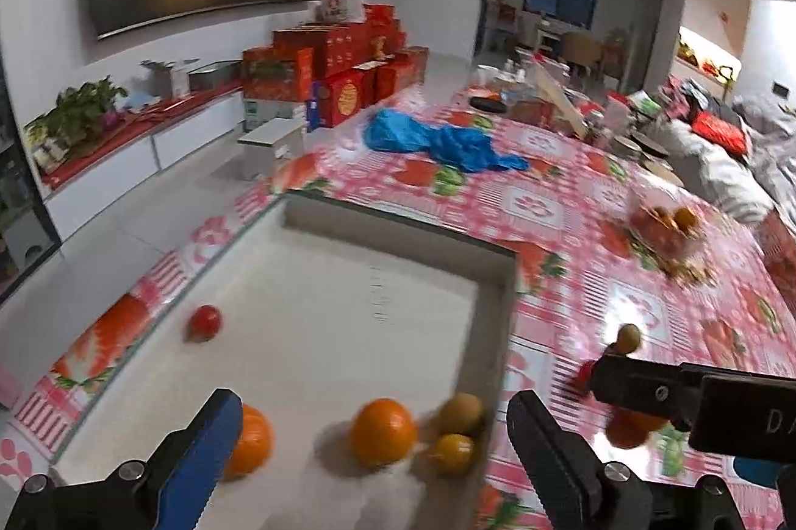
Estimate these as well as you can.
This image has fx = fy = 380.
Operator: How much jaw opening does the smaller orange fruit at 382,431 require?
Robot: ~3.5 centimetres.
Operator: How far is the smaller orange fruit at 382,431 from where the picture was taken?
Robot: ~17.7 centimetres.
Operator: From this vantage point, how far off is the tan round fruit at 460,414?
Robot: ~19.7 centimetres.
